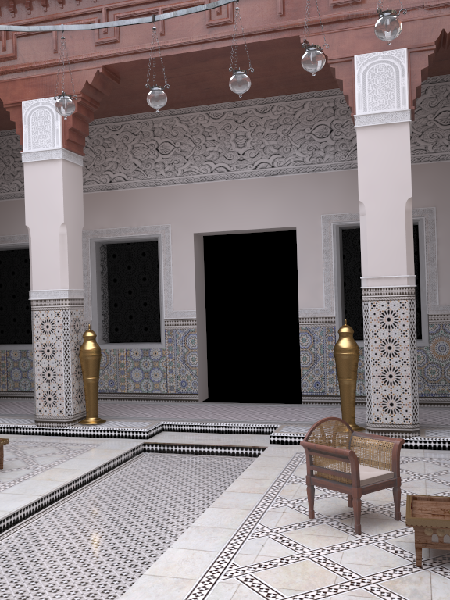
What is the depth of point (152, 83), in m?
2.616
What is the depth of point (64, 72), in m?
2.686
